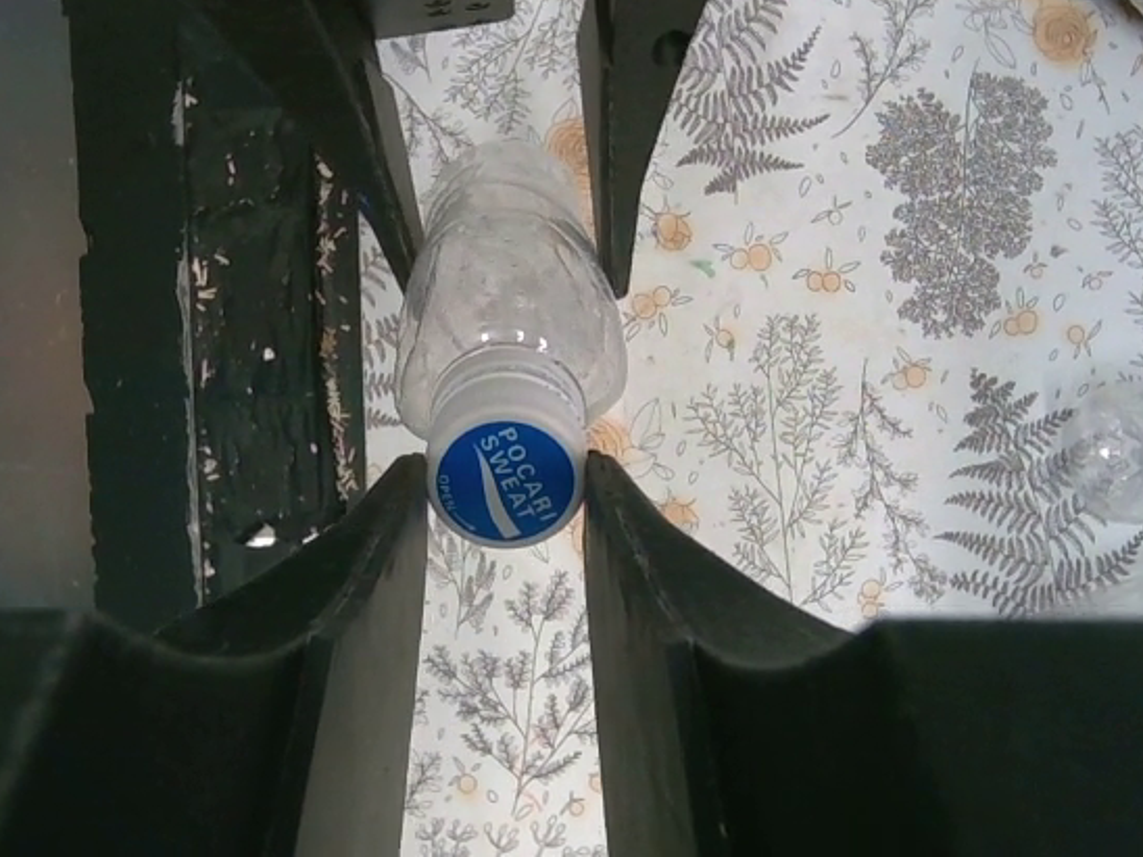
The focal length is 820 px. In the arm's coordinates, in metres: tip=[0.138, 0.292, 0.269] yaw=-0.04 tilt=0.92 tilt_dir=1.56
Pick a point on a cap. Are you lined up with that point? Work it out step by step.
Cap: at (507, 409)
Going straight down, the gripper lands at: (508, 471)
Error right in the picture: about 0.001 m
Error up in the picture: about 0.011 m
Picture right, in the arm's axes = (cos(yaw), sin(yaw)) = (cos(-0.04), sin(-0.04)) = (0.999, -0.040)
Picture up, in the arm's axes = (-sin(yaw), cos(yaw)) = (0.040, 0.999)
Move = error right * picture right + error up * picture up = 0.001 * (0.999, -0.040) + 0.011 * (0.040, 0.999) = (0.001, 0.011) m
Target = tip + move = (0.138, 0.292) + (0.001, 0.011) = (0.139, 0.303) m
Length of the move = sqrt(0.001^2 + 0.011^2) = 0.011 m
Lined up (within 0.02 m)? 0.011 < 0.02, so yes
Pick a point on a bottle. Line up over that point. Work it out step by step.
Bottle: at (512, 347)
Going straight down, the gripper lands at: (508, 471)
Error right in the picture: about 0.000 m
Error up in the picture: about 0.023 m
Picture right, in the arm's axes = (cos(yaw), sin(yaw)) = (cos(-0.04), sin(-0.04)) = (0.999, -0.040)
Picture up, in the arm's axes = (-sin(yaw), cos(yaw)) = (0.040, 0.999)
Move = error right * picture right + error up * picture up = 0.000 * (0.999, -0.040) + 0.023 * (0.040, 0.999) = (0.001, 0.023) m
Target = tip + move = (0.138, 0.292) + (0.001, 0.023) = (0.139, 0.315) m
Length of the move = sqrt(0.001^2 + 0.023^2) = 0.023 m
Already lined up (within 0.02 m)? 0.023 >= 0.02, so no
